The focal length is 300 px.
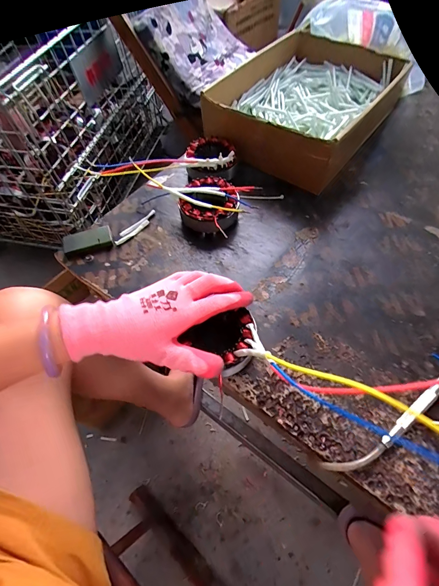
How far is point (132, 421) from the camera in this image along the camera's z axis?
852mm

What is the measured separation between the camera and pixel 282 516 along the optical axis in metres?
0.714

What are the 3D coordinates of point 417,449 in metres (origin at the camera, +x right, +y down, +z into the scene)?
(0.192, 0.152, 0.294)

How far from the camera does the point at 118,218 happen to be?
1.536 ft

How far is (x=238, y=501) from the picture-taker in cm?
73.5

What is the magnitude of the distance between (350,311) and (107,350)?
0.935ft

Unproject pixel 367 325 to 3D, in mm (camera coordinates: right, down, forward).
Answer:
(179, 39, 365)

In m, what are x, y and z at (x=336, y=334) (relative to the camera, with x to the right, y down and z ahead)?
(0.140, 0.050, 0.361)

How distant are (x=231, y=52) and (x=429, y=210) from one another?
3.231 ft

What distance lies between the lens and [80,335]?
0.274m

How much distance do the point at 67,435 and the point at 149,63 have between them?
1033 mm

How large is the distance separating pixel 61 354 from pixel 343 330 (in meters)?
0.307

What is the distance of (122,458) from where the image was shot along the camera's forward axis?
31.69 inches

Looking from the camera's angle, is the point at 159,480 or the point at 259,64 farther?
the point at 159,480

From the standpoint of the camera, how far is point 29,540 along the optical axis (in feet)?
1.031

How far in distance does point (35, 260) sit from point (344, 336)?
1237 millimetres

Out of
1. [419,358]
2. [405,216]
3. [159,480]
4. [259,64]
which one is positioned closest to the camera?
[419,358]

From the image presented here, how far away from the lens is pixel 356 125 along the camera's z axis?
1.440ft

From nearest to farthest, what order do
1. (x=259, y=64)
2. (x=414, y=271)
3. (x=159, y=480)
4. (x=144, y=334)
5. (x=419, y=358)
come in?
(x=144, y=334) → (x=419, y=358) → (x=414, y=271) → (x=259, y=64) → (x=159, y=480)

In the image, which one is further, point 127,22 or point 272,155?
point 127,22

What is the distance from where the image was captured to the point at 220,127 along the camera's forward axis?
500mm

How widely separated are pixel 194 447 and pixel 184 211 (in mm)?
644

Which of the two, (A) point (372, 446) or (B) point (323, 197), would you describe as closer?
(A) point (372, 446)
